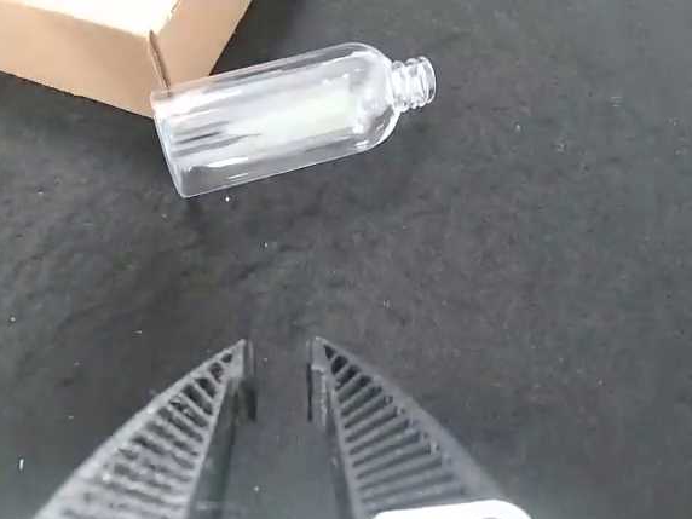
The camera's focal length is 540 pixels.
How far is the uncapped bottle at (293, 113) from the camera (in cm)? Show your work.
True span ≈ 11.1 cm
Endpoints: (162, 146), (434, 78)
Span in the image = √((434 − 162)² + (146 − 78)²) = 280 px
Distance from the camera = focal length × true span ÷ span in the image = 540 × 11.1 ÷ 280 = 21.4 cm
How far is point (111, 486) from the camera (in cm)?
9.2
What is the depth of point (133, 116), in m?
0.25
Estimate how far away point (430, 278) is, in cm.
21.6
